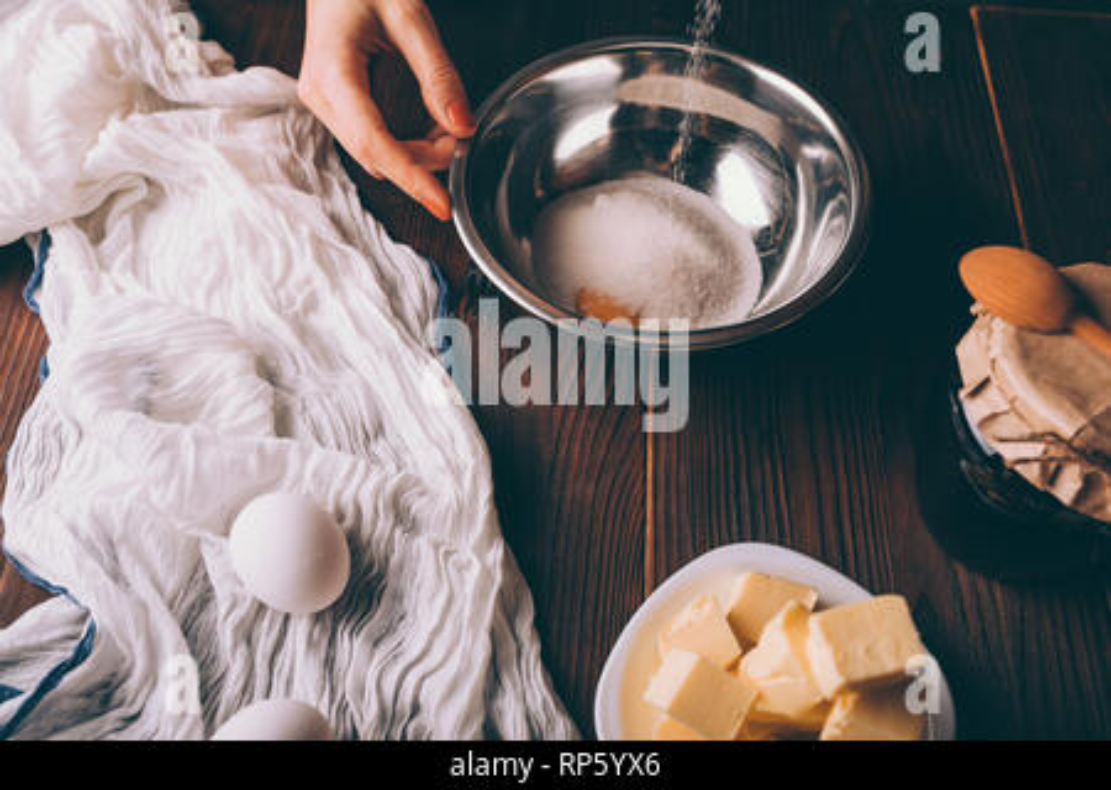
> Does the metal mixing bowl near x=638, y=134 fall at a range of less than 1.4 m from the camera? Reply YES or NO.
YES
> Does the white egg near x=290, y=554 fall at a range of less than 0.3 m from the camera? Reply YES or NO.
NO
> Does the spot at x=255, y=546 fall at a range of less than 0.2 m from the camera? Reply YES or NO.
NO
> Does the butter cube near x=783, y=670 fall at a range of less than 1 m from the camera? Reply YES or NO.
YES
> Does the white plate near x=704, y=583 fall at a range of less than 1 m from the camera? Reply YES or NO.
YES
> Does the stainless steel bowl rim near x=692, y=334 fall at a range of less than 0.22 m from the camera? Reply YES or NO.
NO
